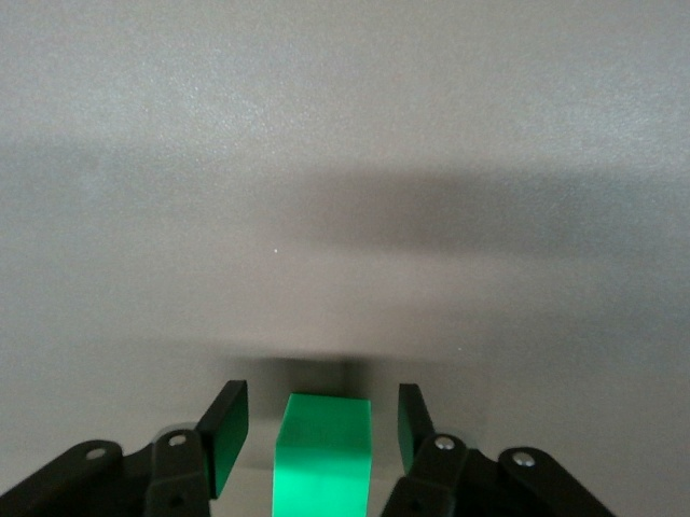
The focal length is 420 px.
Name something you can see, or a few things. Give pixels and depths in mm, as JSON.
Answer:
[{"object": "green cube", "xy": [321, 453], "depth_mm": 140}]

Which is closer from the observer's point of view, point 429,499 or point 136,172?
point 429,499

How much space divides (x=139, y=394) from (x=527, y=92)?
0.633ft

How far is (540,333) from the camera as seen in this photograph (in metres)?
0.163

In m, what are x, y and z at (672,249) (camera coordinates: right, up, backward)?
(0.120, 0.005, -0.153)

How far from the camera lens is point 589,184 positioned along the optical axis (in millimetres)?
149

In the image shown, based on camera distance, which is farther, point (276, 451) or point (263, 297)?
point (263, 297)

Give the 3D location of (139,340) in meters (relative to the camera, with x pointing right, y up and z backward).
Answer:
(-0.086, -0.032, -0.172)

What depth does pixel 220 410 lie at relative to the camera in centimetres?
13.2

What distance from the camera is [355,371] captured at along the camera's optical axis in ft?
0.561

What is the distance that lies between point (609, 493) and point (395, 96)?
7.39 inches

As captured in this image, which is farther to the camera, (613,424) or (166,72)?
(613,424)

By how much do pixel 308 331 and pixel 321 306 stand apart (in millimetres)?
12

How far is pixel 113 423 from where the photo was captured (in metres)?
0.181

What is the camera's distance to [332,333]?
0.167 meters

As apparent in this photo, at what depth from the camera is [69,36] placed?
0.477 feet

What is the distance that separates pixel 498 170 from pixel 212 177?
104 mm

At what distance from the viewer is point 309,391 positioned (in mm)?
174
